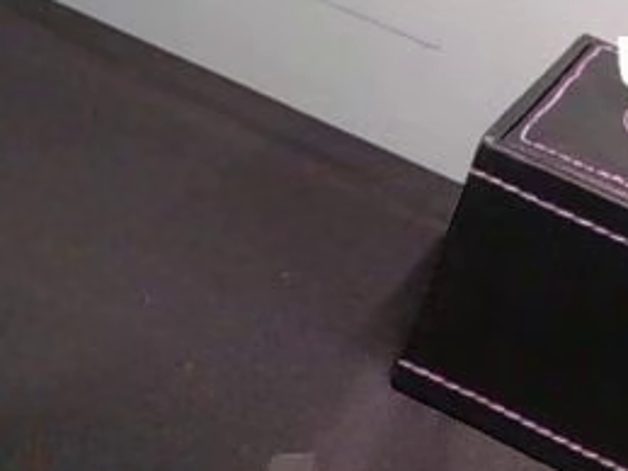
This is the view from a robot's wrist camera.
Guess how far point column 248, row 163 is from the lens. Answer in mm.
About 407mm.
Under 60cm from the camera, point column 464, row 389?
yes
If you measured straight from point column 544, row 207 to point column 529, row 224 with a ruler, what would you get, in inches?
Just about 0.3in.
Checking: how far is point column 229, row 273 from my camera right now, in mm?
About 346mm from the camera.
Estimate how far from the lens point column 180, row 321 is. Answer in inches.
Its depth is about 12.6in.
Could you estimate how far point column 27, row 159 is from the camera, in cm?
Estimated at 37.6cm.
